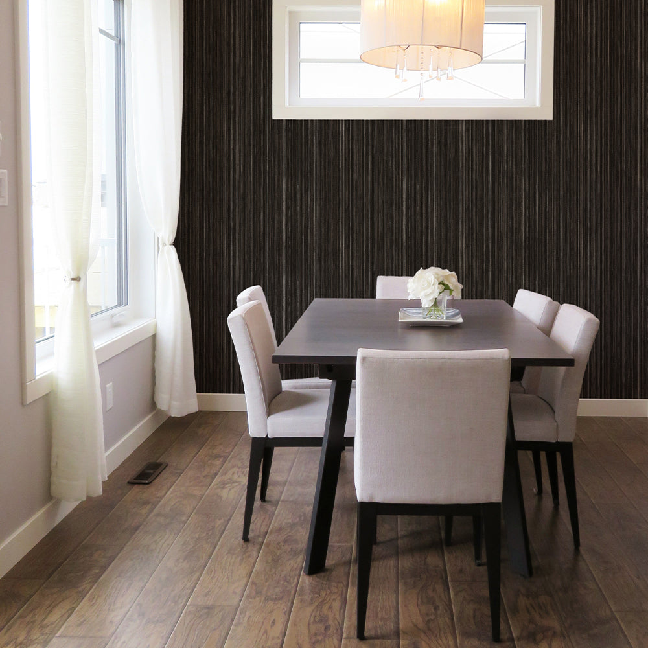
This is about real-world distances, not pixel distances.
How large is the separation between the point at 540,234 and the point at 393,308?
1.56 m

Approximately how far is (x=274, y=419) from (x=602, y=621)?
1.23 m

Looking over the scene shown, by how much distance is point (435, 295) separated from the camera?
2.93 m

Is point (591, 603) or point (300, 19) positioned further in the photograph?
point (300, 19)

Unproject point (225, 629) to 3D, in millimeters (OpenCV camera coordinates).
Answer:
(-281, 868, 2160)

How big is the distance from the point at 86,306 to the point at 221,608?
1.27 m

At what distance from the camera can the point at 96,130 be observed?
319cm

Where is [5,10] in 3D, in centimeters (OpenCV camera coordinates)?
(-104, -103, 249)

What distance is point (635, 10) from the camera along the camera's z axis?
4.42m

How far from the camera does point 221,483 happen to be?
11.2 feet

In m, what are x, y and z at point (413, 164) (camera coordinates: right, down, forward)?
(0.54, -0.97, 4.62)

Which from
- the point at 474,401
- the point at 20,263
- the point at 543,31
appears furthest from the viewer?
the point at 543,31

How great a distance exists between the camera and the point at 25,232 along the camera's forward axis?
2.64m

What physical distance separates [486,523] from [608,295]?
2.90m

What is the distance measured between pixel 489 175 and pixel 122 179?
216cm

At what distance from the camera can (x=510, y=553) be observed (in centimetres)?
253

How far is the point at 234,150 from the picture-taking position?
4645 millimetres

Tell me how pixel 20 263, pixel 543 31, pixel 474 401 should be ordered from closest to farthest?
pixel 474 401
pixel 20 263
pixel 543 31

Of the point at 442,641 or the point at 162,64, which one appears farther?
the point at 162,64

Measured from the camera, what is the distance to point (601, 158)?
454cm

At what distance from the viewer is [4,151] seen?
8.24 ft

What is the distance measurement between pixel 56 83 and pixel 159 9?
1466 millimetres
